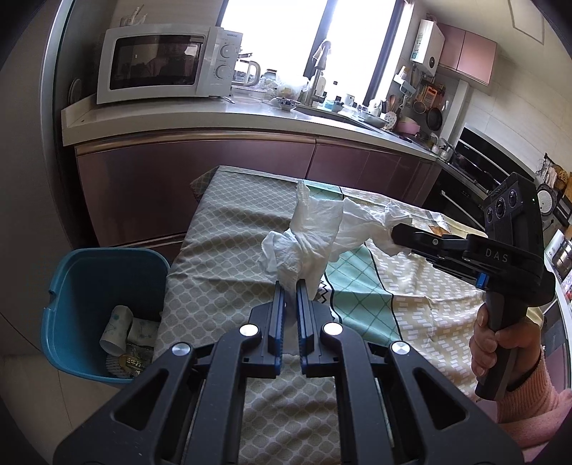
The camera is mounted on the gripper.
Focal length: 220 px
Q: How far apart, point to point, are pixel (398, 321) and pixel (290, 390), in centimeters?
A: They're about 15.6 cm apart.
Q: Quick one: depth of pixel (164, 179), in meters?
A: Close to 0.487 m.
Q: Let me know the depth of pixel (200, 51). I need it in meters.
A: I'd say 0.446 m.
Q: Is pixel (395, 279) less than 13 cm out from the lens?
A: no
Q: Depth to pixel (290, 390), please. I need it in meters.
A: Looks like 0.143 m.
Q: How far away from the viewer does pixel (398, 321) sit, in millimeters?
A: That's 225 mm.
